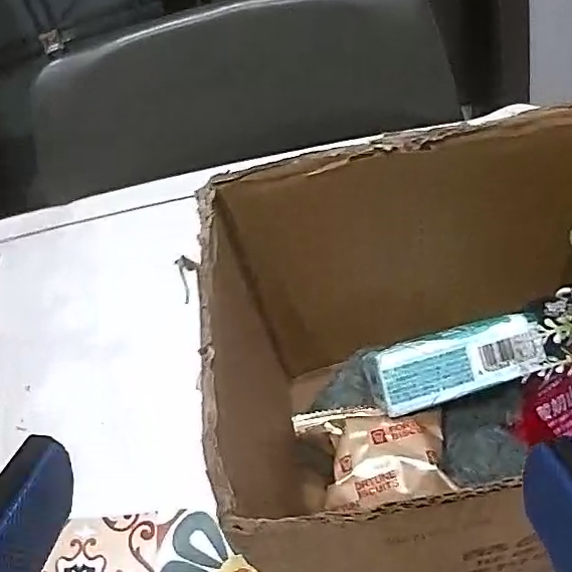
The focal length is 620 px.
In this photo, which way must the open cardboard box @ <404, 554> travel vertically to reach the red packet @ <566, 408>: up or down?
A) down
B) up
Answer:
B
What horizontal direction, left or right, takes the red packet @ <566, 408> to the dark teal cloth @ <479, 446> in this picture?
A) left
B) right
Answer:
A
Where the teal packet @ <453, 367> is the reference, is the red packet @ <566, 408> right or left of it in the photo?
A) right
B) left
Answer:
A
